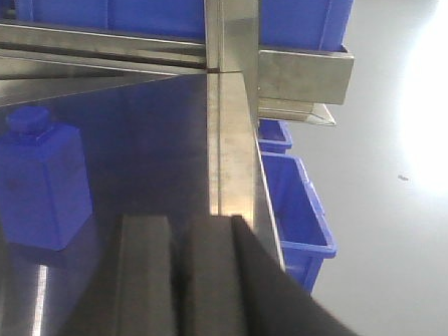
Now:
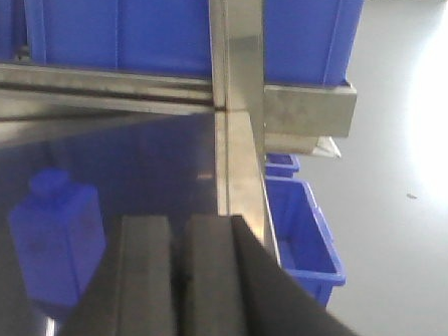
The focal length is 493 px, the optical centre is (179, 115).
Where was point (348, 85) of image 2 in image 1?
[345, 51]
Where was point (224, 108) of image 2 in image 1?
[217, 70]
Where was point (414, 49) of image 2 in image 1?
[409, 35]
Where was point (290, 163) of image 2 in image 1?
[283, 140]
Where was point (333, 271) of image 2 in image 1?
[324, 243]
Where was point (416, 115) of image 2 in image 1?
[409, 100]
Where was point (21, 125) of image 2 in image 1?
[5, 83]
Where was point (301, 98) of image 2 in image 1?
[296, 62]
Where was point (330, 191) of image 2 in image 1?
[322, 172]
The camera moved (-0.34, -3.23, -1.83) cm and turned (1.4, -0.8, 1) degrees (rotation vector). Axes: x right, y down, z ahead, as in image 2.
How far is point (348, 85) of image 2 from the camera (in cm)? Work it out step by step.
Same point in image 1: (345, 51)
Lens distortion: small
Corrected for the turn = (345, 51) rotated by (-1.4, 0.8, -1) degrees = (351, 60)
Parallax in y = 60 - 85 = -25 px
Pixels from centre = 60 - 115 = -55 px
Depth = (focal length · move down - pixels from centre · move ahead) / parallax = (493 · (-3.23) - (-55) · (-1.83)) / (-25) = (-1592.39 - 100.65) / (-25) = -1693.04 / (-25) = 67.7 cm
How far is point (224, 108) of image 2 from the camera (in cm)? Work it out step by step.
Same point in image 1: (217, 70)
Lens distortion: small
Corrected for the turn = (217, 70) rotated by (-1.4, 0.8, -1) degrees = (223, 81)
Parallax in y = 81 - 108 = -27 px
Pixels from centre = 81 - 115 = -34 px
Depth = (focal length · move down - pixels from centre · move ahead) / parallax = (493 · (-3.23) - (-34) · (-1.83)) / (-27) = (-1592.39 - 62.22) / (-27) = -1654.61 / (-27) = 61.3 cm
